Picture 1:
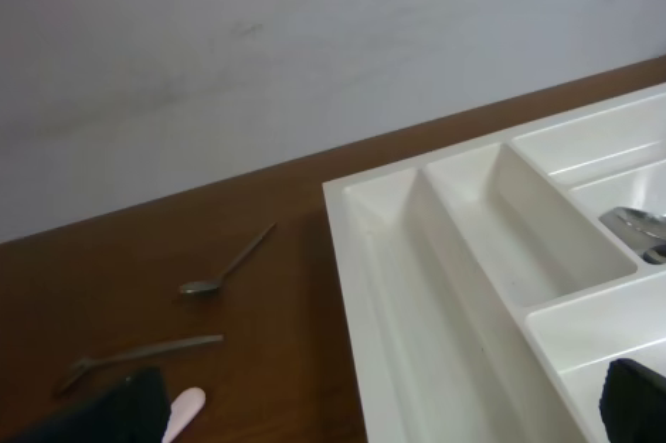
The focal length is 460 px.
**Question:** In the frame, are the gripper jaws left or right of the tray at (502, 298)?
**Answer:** left

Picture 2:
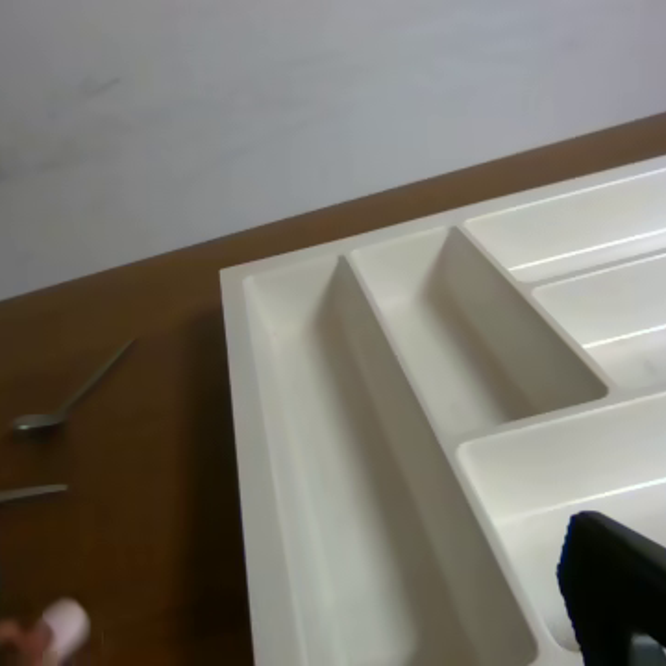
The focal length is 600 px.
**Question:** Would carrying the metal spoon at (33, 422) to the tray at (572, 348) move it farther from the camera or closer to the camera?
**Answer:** closer

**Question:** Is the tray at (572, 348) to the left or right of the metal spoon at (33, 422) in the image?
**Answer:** right

